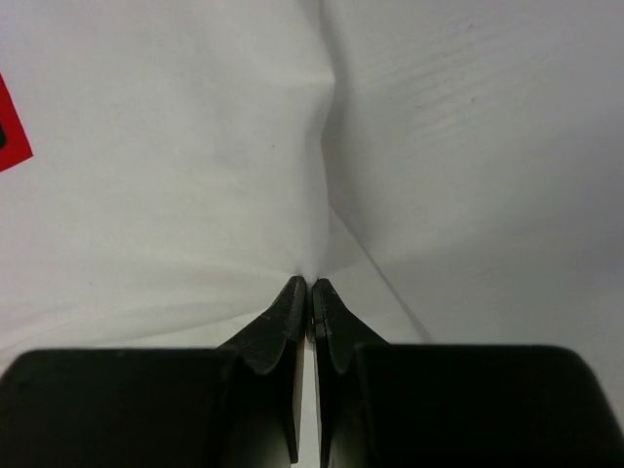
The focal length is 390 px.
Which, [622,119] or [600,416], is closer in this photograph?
[600,416]

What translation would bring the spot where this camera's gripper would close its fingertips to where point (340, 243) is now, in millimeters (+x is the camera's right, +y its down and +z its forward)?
(14, -16, 19)

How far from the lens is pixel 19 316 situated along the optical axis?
0.692ft

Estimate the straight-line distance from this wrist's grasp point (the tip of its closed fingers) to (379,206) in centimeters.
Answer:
5.0

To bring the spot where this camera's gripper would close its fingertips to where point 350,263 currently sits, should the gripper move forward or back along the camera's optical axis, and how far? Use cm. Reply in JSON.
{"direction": "forward", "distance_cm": 2.4}

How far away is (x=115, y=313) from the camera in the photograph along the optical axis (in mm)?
192

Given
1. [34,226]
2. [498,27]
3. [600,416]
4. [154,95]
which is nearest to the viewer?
[600,416]

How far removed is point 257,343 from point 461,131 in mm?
124

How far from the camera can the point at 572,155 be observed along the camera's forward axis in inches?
6.04

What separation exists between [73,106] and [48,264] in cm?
8.4

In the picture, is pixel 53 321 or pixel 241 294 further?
pixel 53 321

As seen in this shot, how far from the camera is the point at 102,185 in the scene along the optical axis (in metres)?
0.186

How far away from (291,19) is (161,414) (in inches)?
6.43

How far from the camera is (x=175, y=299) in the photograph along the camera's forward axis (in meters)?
0.184

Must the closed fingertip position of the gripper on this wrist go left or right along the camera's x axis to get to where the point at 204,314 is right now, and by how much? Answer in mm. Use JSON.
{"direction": "left", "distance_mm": 50}

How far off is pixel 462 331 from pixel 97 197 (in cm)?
18.7

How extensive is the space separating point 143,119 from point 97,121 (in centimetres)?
2.4

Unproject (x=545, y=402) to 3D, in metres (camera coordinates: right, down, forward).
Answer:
(0.019, 0.013, 0.030)

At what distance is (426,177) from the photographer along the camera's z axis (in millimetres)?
164

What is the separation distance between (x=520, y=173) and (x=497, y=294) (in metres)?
0.054

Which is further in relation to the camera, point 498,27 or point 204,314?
point 204,314

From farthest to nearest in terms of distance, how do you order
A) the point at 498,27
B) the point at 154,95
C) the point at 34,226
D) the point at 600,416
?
the point at 34,226 > the point at 154,95 > the point at 498,27 > the point at 600,416

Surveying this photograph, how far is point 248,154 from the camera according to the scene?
165 mm

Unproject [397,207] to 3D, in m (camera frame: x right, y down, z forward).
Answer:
(0.039, -0.011, 0.169)

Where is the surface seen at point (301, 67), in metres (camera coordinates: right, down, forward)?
(-0.003, -0.068, 0.159)

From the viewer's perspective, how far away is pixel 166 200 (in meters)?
0.177

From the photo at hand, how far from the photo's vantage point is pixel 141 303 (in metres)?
0.187
